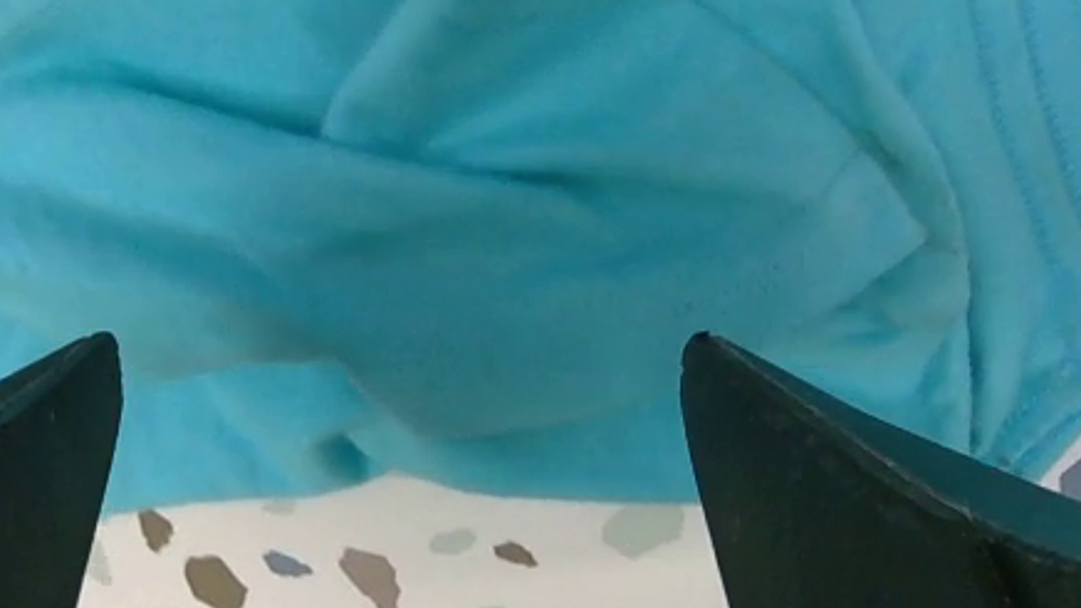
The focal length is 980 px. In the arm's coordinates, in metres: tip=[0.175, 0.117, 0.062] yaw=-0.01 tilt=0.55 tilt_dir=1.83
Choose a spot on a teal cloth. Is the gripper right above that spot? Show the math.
Teal cloth: at (401, 30)
Spot straight below the gripper: (441, 251)
Error right in the image ≈ -0.007 m
Error up in the image ≈ 0.044 m
Image right, in the arm's axes = (cos(yaw), sin(yaw)) = (cos(-0.01), sin(-0.01)) = (1.000, -0.010)
Image up, in the arm's axes = (-sin(yaw), cos(yaw)) = (0.010, 1.000)
Move = error right × image right + error up × image up = -0.007 × (1.000, -0.010) + 0.044 × (0.010, 1.000) = (-0.007, 0.044) m
New position = tip + move = (0.175, 0.117) + (-0.007, 0.044) = (0.168, 0.161) m
Distance to move = √((-0.007)² + 0.044²) = 0.045 m
Lined up (within 0.02 m)? 0.045 ≥ 0.02, so no
